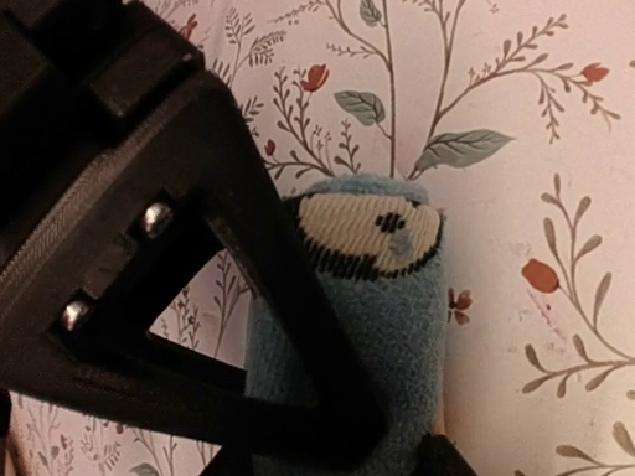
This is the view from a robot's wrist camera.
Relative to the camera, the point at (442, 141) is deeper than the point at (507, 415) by 0.9 inches.
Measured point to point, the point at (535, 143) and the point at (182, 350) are 4.3 inches apart.
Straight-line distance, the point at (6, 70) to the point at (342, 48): 5.0 inches.
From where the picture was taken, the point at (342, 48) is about 5.9 inches away.
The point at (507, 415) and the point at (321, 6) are 6.5 inches apart.
